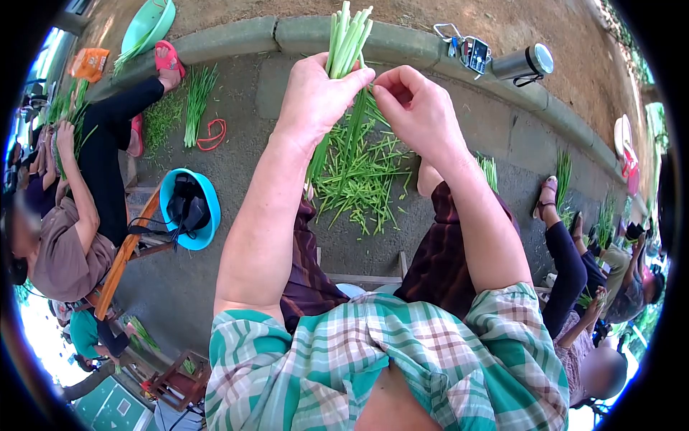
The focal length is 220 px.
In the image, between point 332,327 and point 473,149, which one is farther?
point 473,149

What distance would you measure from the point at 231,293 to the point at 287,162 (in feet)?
0.533

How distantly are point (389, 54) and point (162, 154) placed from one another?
3.368 ft

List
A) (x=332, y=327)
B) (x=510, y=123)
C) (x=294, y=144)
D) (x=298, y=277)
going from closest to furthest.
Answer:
(x=294, y=144)
(x=332, y=327)
(x=298, y=277)
(x=510, y=123)

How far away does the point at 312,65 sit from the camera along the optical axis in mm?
188

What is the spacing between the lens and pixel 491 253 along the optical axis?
22.0 centimetres

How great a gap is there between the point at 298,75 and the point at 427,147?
147 mm

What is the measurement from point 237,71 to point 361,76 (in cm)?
70.5

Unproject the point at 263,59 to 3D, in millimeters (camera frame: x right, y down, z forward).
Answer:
(-285, -533, 646)

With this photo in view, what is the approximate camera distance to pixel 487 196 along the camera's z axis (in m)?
0.205

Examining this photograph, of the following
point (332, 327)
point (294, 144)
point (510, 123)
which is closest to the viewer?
point (294, 144)

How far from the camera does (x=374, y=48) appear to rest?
53.5cm

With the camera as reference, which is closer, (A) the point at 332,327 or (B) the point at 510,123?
(A) the point at 332,327

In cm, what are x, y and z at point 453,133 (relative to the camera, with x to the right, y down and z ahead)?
(11.5, -7.3, 19.7)

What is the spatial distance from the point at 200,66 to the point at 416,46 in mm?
827

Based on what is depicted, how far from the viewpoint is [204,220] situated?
76.2 cm

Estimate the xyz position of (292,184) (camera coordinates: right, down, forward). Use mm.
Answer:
(-49, -20, 219)

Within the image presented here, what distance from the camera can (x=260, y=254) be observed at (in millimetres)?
220

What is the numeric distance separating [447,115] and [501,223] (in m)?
0.140

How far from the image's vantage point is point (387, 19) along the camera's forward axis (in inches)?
20.55

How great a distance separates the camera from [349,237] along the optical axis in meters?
0.800

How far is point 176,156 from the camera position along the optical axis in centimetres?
75.7
